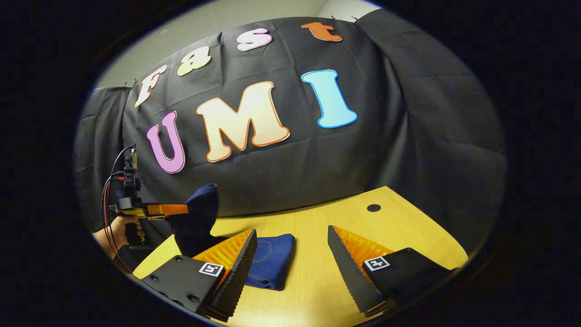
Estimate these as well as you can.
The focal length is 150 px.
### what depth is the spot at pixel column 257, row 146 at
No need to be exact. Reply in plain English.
Measured from the camera, the spot at pixel column 257, row 146 is 54 cm away.

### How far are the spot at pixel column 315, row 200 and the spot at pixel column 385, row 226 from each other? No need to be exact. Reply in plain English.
From the spot at pixel column 315, row 200 to the spot at pixel column 385, row 226 it is 33 cm.

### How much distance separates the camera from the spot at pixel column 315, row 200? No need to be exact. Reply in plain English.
The distance between the camera and the spot at pixel column 315, row 200 comes out to 61 cm.

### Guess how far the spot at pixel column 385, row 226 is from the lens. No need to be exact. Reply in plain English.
The camera sees the spot at pixel column 385, row 226 at a depth of 35 cm.

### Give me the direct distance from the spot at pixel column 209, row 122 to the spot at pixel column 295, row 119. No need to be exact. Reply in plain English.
Between the spot at pixel column 209, row 122 and the spot at pixel column 295, row 119, the distance is 36 cm.

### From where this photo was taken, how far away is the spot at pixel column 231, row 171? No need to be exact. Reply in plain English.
The z-distance from the camera to the spot at pixel column 231, row 171 is 56 cm.

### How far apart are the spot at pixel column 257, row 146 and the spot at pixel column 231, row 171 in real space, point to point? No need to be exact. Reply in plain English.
The spot at pixel column 231, row 171 lies at a distance from the spot at pixel column 257, row 146 of about 16 cm.

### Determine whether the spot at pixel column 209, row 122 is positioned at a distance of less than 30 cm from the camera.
no

